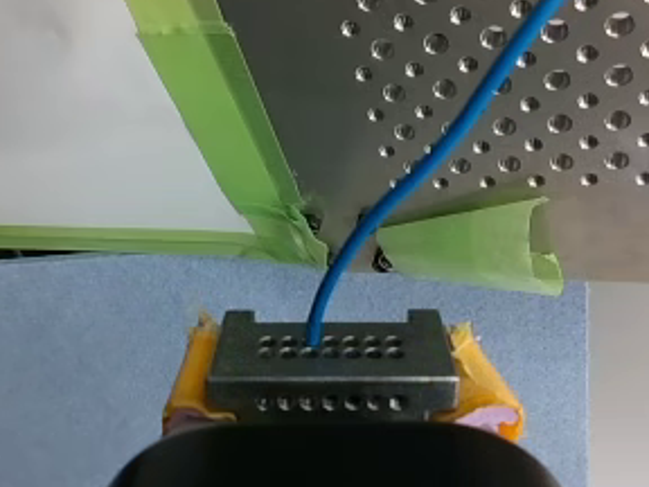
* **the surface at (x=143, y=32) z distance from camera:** 11.2 inches.
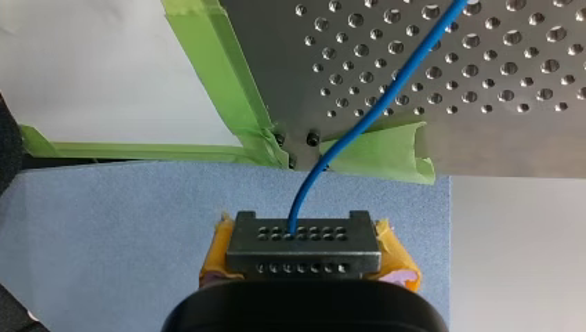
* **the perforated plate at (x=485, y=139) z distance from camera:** 11.4 inches.
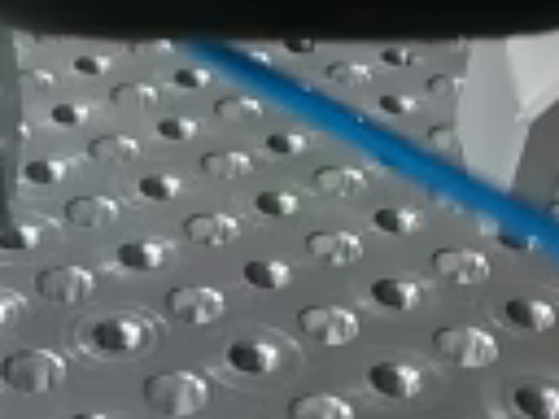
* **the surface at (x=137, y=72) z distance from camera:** 10.1 inches.
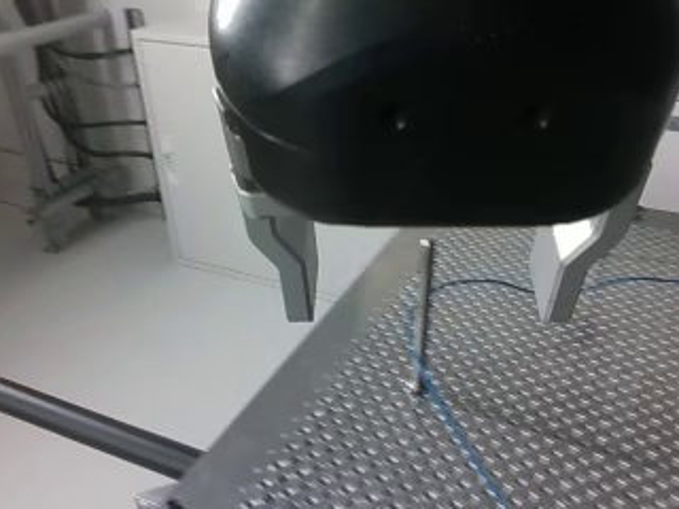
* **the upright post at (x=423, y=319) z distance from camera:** 21.2 inches.
